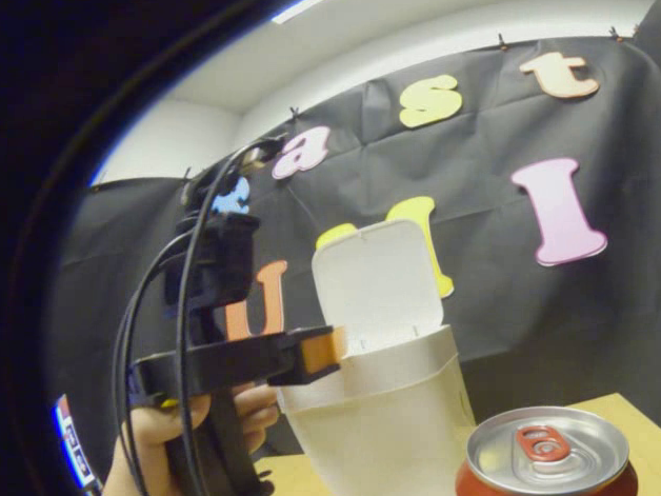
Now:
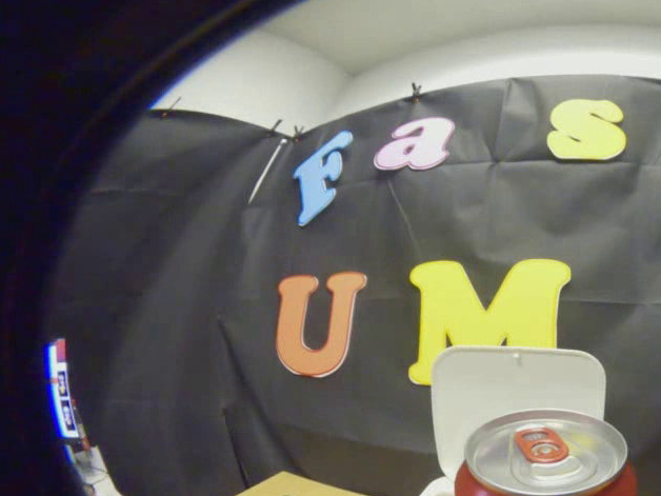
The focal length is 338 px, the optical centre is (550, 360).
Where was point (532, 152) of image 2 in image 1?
[390, 129]
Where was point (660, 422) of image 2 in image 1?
[540, 296]
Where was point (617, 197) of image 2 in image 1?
[463, 140]
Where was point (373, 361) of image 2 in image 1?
[301, 321]
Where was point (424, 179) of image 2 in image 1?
[313, 175]
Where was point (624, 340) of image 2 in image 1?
[490, 238]
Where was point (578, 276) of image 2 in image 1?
[440, 202]
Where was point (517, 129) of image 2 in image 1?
[376, 117]
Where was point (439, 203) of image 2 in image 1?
[327, 188]
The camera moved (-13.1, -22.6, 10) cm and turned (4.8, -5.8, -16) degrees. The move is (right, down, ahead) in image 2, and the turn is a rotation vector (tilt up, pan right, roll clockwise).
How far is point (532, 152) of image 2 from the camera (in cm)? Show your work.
Same point in image 1: (390, 129)
Lens distortion: too large to triangulate
Estimated depth ~ 66.1 cm
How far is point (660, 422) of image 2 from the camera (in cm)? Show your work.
Same point in image 1: (540, 296)
Lens distortion: too large to triangulate
Estimated depth ~ 64.6 cm
